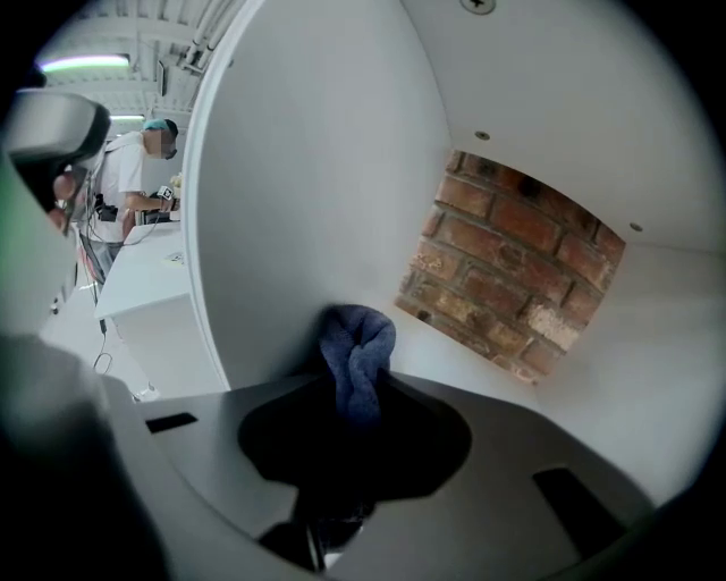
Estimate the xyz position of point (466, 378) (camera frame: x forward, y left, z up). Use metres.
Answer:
(0.167, -0.121, -0.105)

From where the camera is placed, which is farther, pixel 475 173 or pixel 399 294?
pixel 399 294

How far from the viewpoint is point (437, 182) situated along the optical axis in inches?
6.63

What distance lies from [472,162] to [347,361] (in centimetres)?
32.3

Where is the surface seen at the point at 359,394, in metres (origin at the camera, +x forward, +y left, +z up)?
(0.083, 0.002, -0.057)

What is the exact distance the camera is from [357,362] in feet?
0.284

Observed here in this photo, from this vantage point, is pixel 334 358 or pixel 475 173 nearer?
pixel 334 358

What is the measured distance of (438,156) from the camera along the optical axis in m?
0.138

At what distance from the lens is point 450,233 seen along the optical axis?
0.260 metres

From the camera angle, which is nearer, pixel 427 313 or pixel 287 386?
pixel 287 386

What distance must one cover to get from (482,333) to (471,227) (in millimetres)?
184

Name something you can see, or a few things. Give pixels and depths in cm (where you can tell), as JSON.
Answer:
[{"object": "cloth", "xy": [359, 361], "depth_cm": 8.7}, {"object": "shelf", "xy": [658, 340]}]

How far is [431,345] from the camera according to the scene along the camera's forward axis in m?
0.203

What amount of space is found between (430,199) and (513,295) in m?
0.209

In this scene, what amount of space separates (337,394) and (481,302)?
0.912 feet

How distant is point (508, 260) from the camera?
21.9 cm

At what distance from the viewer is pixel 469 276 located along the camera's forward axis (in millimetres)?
260

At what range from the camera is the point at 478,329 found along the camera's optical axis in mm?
269
